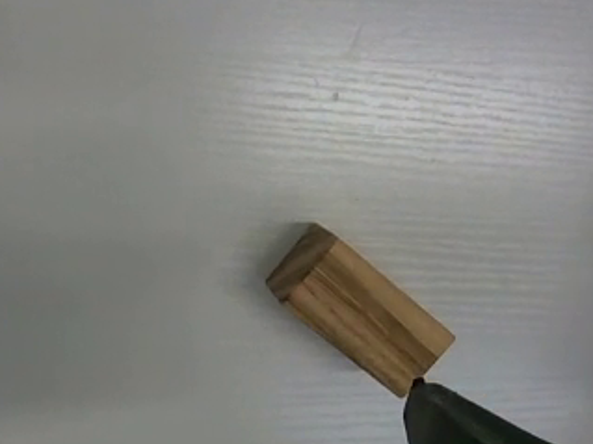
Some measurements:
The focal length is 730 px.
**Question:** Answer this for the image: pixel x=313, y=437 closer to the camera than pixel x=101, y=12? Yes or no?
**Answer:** no

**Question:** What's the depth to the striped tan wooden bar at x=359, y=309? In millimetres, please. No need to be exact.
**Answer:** 248

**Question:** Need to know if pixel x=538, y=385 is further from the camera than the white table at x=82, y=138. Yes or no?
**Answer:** yes

